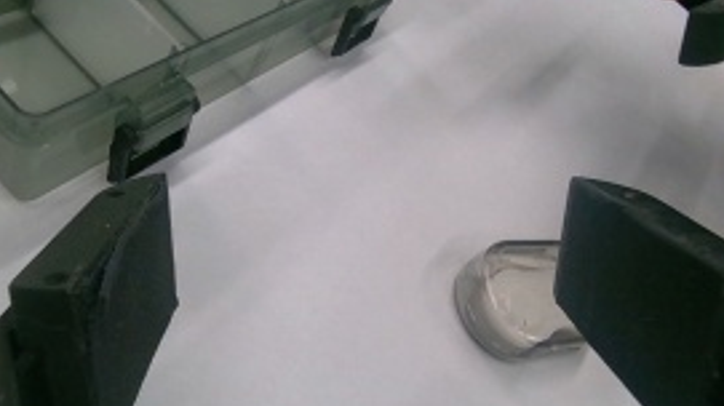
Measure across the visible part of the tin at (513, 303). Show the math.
Actual span ≈ 3.9 cm
Edge pixels: (499, 244), (527, 356)
Apparent span = √((527 - 499)² + (356 - 244)²) = 115 px
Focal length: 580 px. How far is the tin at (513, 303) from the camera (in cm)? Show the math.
Depth = focal length · actual span / apparent span = 580 · 3.9 / 115 = 19.7 cm
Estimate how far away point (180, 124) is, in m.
0.168
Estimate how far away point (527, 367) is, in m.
0.206
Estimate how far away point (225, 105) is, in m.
0.212
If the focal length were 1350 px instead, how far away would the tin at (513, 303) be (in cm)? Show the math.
Depth = focal length · actual span / apparent span = 1350 · 3.9 / 115 = 45.8 cm
